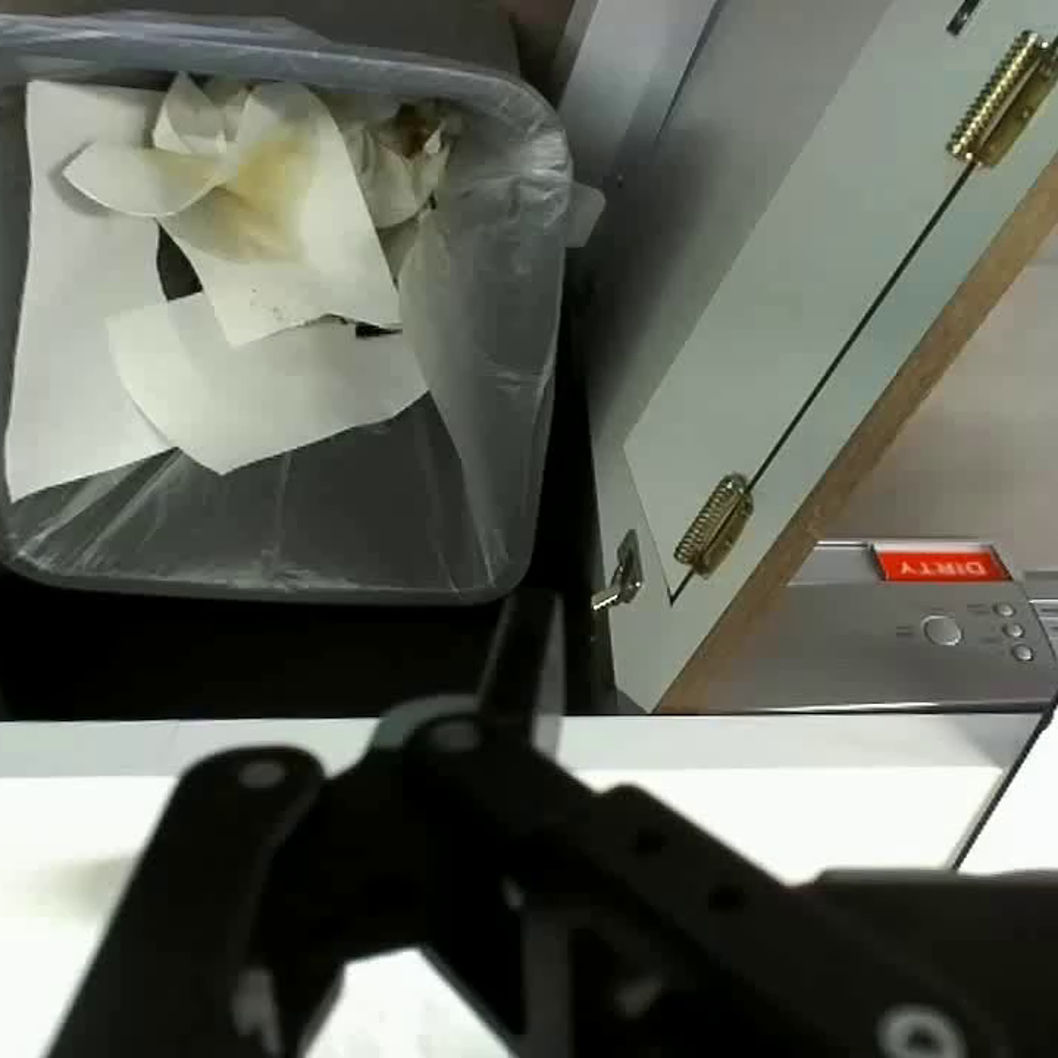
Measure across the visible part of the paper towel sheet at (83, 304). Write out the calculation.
Actual span ≈ 27.0 cm
Edges: (78, 86), (88, 475)
Span in pixels = √((88 - 78)² + (475 - 86)²) = 389 px
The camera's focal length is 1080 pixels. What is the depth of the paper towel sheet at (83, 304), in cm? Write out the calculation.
Depth = focal length × actual span / span in pixels = 1080 × 27.0 / 389 = 75.0 cm
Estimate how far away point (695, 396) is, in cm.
63.8
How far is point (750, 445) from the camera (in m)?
0.558
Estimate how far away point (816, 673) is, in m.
0.564
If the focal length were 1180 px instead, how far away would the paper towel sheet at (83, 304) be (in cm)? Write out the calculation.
Depth = focal length × actual span / span in pixels = 1180 × 27.0 / 389 = 81.9 cm
